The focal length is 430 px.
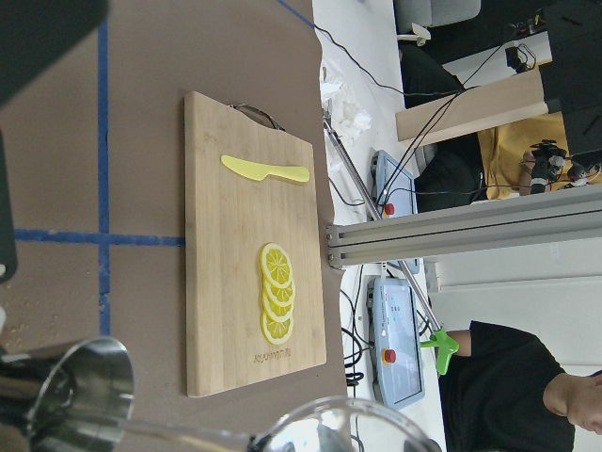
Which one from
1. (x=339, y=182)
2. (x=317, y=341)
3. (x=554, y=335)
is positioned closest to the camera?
(x=317, y=341)

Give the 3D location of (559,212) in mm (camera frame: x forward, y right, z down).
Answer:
(514, 304, -14)

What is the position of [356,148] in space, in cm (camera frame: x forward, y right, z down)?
(107.4, 13.3, -18.8)

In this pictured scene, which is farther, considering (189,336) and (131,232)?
(189,336)

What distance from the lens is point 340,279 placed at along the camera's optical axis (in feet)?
2.298

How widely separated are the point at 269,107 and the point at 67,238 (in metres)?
0.354

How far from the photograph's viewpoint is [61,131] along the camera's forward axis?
0.379 meters

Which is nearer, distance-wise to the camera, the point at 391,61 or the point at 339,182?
the point at 339,182

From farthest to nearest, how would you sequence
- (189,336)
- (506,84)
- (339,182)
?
(506,84) > (339,182) > (189,336)

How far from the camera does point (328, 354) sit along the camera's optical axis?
2.154 ft

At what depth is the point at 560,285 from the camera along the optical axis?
7.148ft

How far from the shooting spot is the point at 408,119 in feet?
4.282

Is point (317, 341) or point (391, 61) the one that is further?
point (391, 61)

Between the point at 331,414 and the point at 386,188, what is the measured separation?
39.32 inches

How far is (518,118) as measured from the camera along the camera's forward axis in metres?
1.199

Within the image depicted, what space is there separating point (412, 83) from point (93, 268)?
133.4 cm

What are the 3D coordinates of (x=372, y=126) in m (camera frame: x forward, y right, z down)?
(1.181, 0.192, -0.265)

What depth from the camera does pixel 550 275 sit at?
2.202 meters

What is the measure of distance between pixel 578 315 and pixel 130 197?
233.3 cm

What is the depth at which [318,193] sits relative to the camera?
2.267 ft

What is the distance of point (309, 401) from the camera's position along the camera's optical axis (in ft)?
1.974

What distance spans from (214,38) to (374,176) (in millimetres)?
636

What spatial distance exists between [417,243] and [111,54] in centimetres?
43.9
